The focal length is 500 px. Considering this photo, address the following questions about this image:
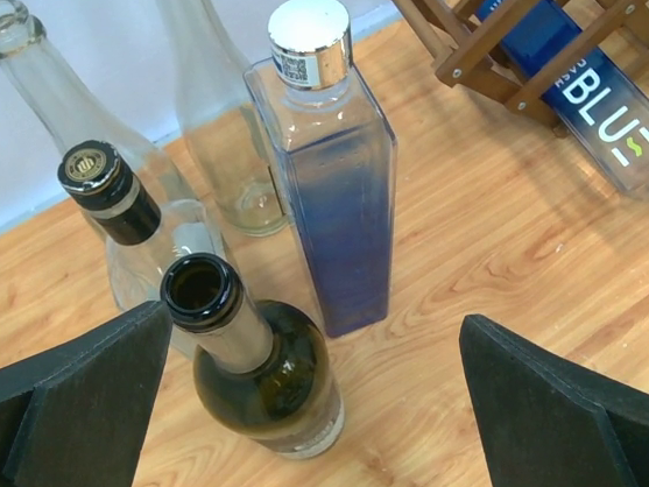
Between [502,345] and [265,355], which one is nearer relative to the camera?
[502,345]

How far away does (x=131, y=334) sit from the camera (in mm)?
120

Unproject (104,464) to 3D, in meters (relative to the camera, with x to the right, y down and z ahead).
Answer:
(-0.047, 0.047, 0.105)

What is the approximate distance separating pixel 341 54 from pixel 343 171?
0.059 meters

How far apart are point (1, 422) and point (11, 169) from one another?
0.551 m

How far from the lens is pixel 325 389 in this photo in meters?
0.275

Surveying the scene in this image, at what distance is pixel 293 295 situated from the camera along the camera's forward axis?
48.4 cm

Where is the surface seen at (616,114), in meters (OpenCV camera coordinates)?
(0.247, -0.109, 0.428)

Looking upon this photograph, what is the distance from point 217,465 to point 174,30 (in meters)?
0.338

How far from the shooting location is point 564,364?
0.102 meters

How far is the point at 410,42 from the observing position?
0.624 metres

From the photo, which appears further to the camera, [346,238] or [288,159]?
[346,238]

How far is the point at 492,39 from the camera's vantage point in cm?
36.7

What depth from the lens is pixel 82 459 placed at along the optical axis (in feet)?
0.314

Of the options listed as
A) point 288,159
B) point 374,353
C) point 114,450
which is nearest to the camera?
point 114,450

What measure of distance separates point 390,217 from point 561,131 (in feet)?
1.079

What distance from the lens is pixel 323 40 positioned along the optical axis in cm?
20.0

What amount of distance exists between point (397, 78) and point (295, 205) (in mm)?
391

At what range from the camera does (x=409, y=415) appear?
0.422 metres

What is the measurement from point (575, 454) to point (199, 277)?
0.138 metres

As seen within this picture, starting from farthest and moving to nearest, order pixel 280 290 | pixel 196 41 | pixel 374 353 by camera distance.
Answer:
pixel 280 290 > pixel 374 353 > pixel 196 41

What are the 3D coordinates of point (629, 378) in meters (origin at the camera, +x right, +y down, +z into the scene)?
(0.255, 0.113, 0.419)
